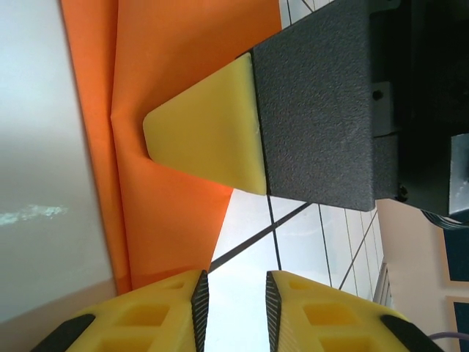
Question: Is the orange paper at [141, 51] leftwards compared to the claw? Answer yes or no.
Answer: Yes

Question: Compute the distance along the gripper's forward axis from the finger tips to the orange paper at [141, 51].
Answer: 3.7 cm

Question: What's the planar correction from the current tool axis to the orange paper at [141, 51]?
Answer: Left 3.3 cm; up 6.7 cm

